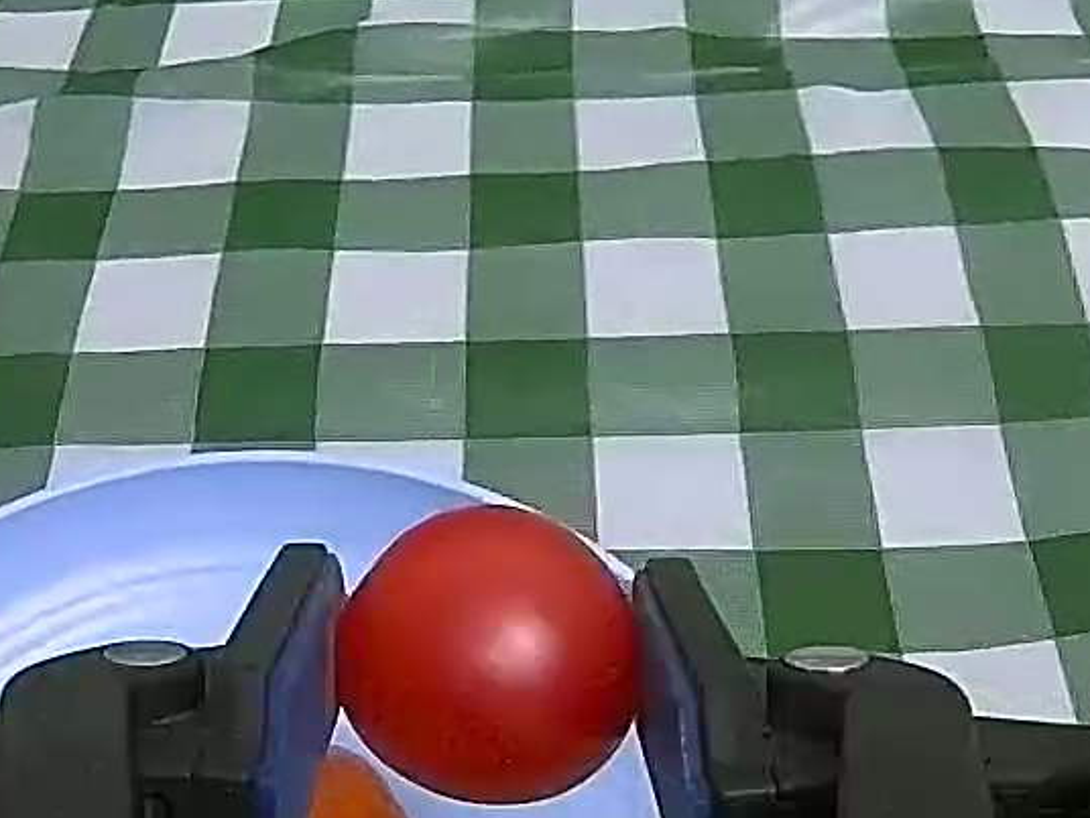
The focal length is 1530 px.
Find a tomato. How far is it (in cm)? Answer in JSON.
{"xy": [489, 682], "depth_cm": 12.8}
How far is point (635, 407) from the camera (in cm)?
34.0
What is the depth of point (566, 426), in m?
0.336
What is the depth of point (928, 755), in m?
0.086
